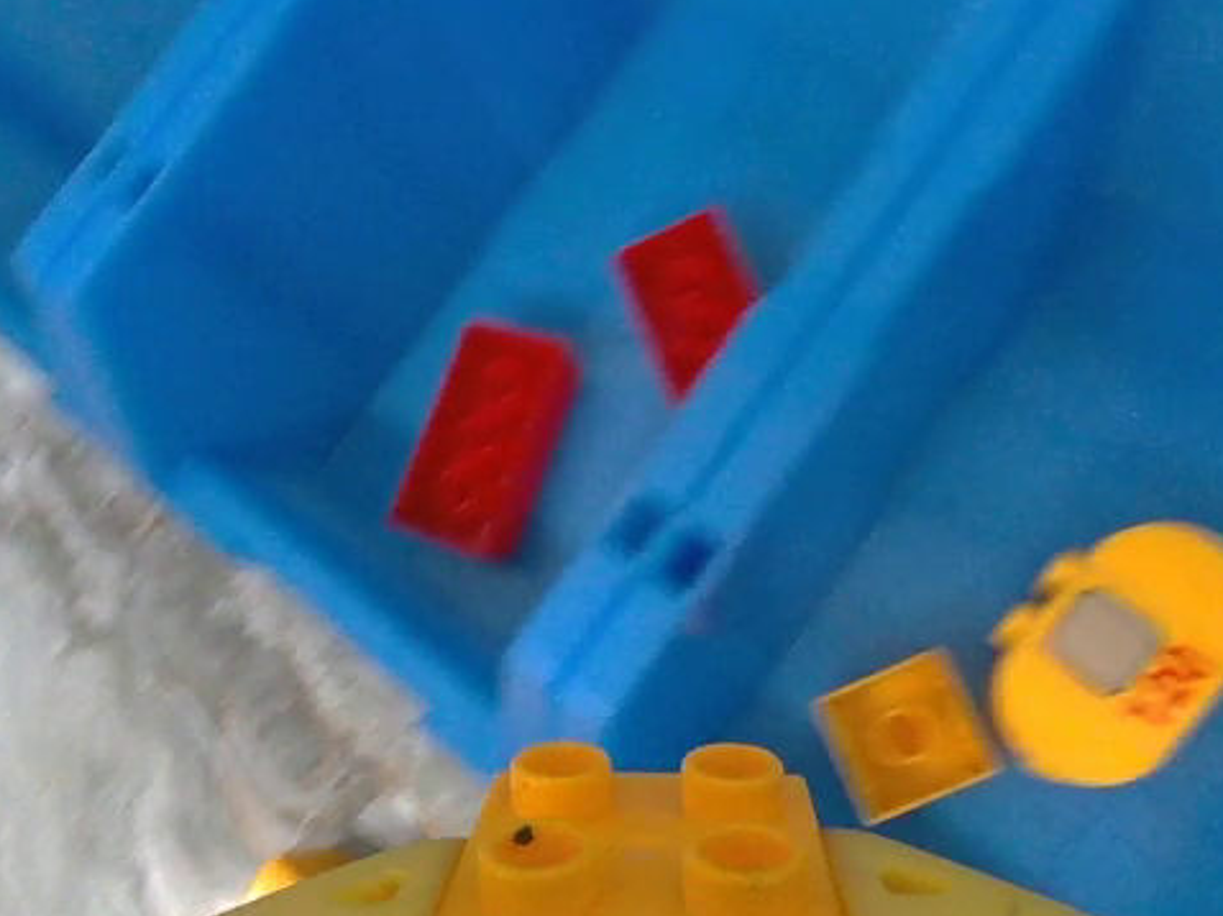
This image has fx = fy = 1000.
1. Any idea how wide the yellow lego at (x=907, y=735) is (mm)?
35 mm
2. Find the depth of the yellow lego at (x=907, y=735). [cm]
23.8 cm
